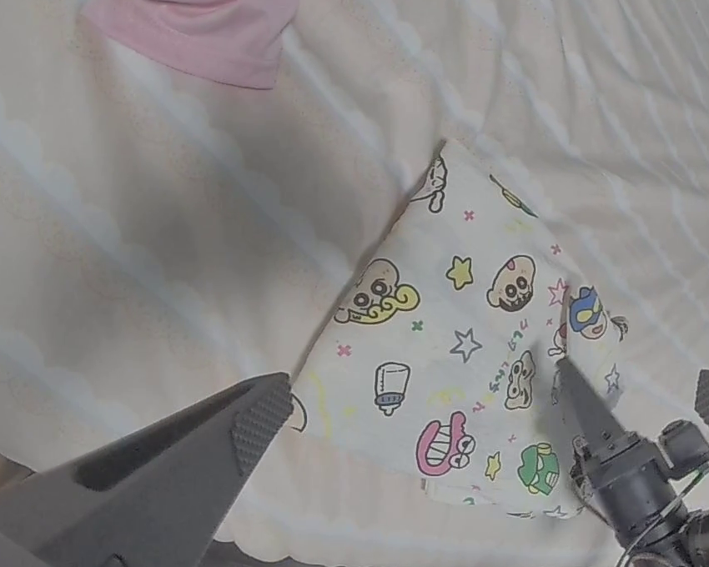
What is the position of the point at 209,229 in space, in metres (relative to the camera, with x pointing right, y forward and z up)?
(-0.078, 0.238, 0.026)

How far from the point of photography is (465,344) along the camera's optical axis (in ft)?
0.923

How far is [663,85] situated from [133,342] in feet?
1.982

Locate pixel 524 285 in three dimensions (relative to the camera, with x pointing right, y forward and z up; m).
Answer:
(0.121, 0.301, -0.005)

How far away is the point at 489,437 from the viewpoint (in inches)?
12.24

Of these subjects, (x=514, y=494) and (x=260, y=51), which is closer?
(x=260, y=51)

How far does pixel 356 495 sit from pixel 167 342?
16.3 cm

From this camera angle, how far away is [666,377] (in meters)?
0.503

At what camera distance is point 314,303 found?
0.270m

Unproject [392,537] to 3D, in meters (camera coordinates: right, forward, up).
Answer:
(0.019, 0.325, -0.196)

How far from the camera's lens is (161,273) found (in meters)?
0.231

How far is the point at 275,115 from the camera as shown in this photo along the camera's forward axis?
24.2cm

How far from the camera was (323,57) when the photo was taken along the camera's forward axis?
0.807 ft

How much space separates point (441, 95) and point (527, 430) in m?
0.273

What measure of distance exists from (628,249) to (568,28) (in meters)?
0.252

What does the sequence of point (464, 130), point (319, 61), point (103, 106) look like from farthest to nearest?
1. point (464, 130)
2. point (319, 61)
3. point (103, 106)

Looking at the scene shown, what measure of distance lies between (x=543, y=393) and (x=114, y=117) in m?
0.354

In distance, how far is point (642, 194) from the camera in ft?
1.353

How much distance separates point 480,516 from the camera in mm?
364

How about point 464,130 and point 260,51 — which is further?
point 464,130

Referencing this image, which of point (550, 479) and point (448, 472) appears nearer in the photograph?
point (448, 472)

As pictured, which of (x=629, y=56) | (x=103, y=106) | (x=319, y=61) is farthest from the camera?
(x=629, y=56)

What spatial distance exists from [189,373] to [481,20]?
12.40 inches
